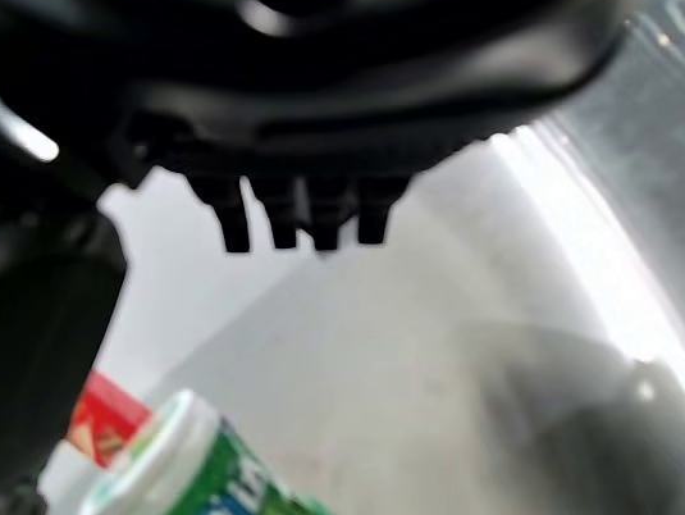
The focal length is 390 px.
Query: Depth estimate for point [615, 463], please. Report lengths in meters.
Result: about 0.139 meters
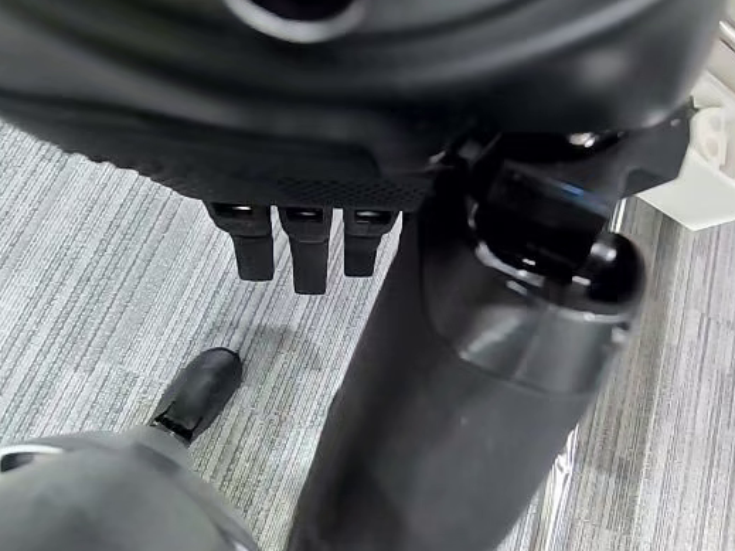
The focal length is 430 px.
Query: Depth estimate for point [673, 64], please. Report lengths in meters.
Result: about 0.051 meters
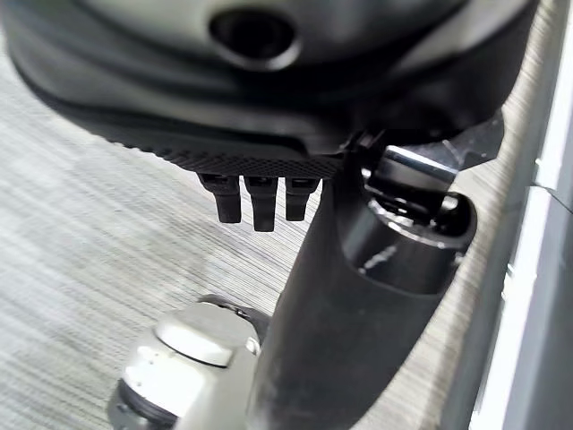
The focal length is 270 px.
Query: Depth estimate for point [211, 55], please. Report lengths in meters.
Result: about 0.044 meters
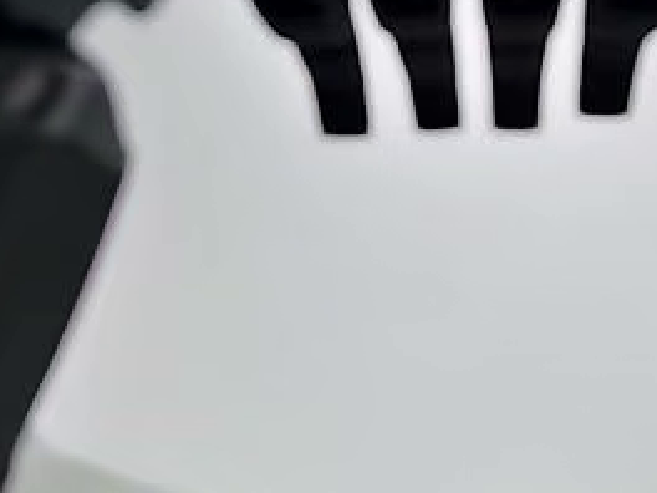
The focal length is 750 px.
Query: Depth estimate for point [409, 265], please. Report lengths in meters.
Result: about 0.695 meters
